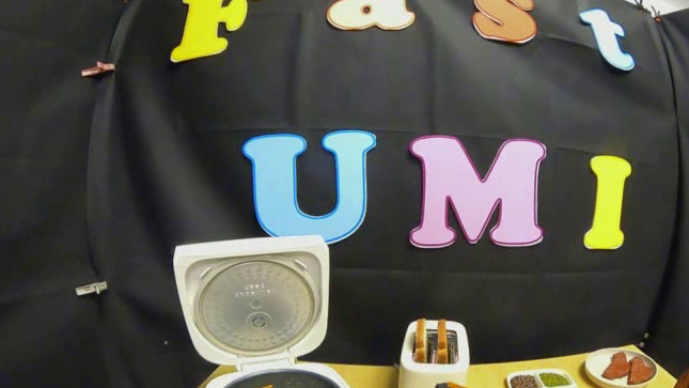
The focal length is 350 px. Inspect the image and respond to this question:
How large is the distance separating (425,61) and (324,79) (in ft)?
0.852

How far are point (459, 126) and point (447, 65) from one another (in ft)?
0.612

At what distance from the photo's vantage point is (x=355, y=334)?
0.816 meters

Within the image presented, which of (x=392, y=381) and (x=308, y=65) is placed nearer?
(x=392, y=381)

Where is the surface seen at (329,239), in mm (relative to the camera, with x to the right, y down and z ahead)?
(-37, 126, 820)

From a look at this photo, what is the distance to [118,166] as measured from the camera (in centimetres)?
85.6

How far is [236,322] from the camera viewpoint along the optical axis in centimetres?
49.8

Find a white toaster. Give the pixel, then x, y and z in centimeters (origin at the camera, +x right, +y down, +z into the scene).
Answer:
[431, 372], at (14.5, 33.4, 48.4)

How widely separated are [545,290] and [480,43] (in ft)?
2.486

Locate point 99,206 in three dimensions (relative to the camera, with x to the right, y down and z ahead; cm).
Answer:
(-72.4, 1.7, 82.8)

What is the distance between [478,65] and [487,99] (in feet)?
0.358

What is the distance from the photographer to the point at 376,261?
809mm

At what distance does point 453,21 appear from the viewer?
0.784 meters

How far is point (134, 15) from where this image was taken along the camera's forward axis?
0.866 metres

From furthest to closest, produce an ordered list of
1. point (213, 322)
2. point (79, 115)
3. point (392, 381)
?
point (79, 115) → point (392, 381) → point (213, 322)

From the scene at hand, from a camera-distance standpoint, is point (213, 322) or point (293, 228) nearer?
point (213, 322)

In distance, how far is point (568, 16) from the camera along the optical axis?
733mm

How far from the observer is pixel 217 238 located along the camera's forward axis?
843 mm
